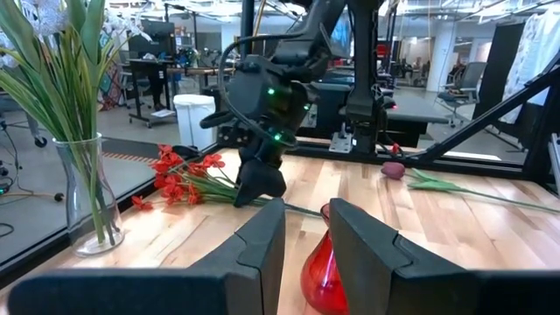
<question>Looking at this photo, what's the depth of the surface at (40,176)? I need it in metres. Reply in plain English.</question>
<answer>About 2.50 m.</answer>
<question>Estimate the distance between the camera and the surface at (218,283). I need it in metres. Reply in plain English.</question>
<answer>Estimated at 0.03 m.</answer>
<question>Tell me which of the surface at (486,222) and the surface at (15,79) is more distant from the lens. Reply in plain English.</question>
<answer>I think the surface at (486,222).</answer>
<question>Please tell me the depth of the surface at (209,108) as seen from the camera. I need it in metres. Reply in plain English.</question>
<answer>The depth is 3.12 m.</answer>
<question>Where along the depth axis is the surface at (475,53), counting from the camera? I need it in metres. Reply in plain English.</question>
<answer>I'd say 4.44 m.</answer>
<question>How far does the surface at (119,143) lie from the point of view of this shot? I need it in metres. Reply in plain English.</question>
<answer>3.38 m, roughly.</answer>
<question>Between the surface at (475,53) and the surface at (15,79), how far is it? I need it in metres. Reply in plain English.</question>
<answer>~5.57 m</answer>
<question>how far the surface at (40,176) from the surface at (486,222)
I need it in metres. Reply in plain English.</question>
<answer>That's roughly 3.23 m.</answer>
